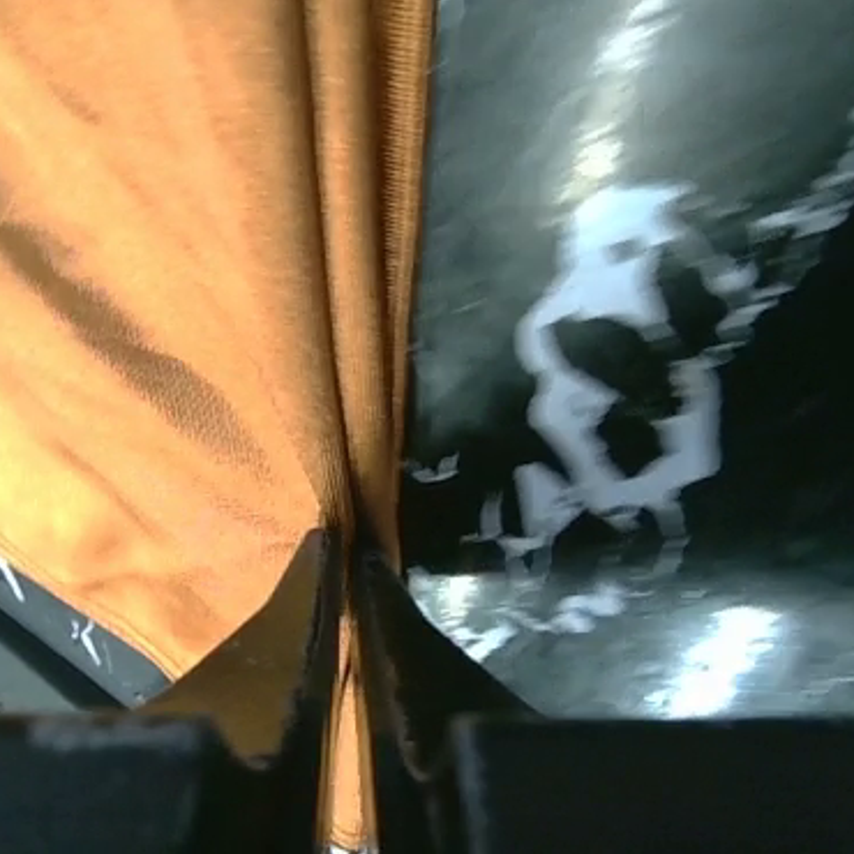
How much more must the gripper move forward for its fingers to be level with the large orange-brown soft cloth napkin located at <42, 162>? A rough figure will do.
Approximately 5cm.
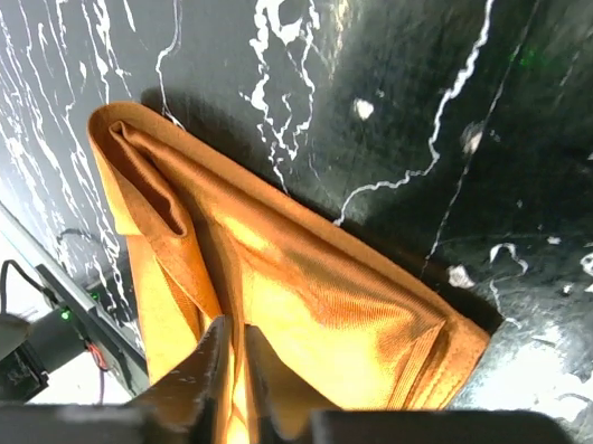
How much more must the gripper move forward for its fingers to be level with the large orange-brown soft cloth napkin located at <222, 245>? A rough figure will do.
Approximately 4cm.
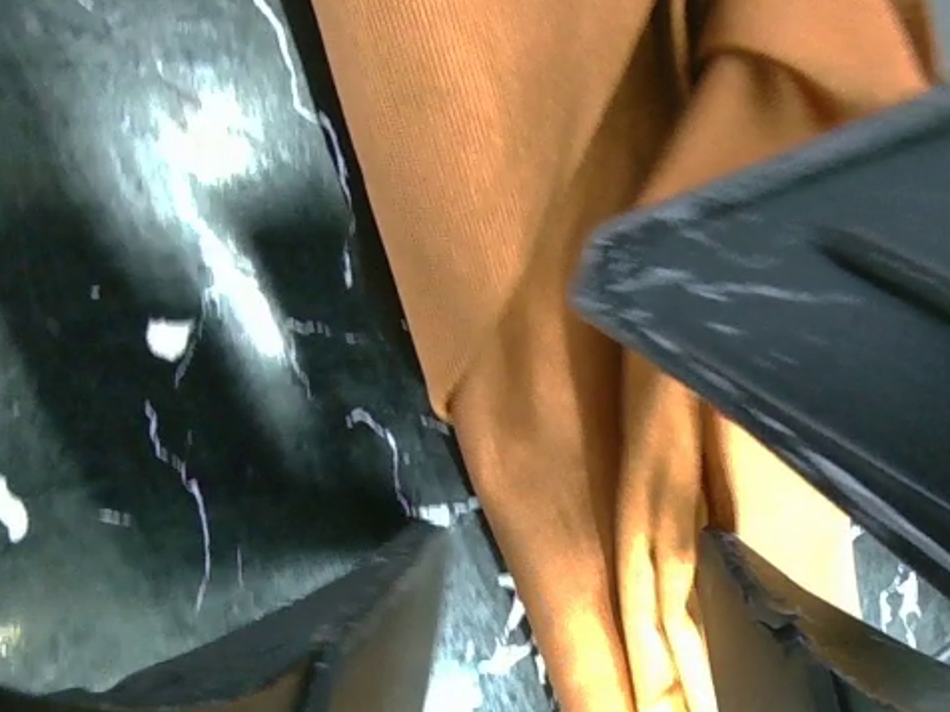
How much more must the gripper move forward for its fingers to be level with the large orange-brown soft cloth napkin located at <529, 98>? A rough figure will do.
Approximately 3cm.
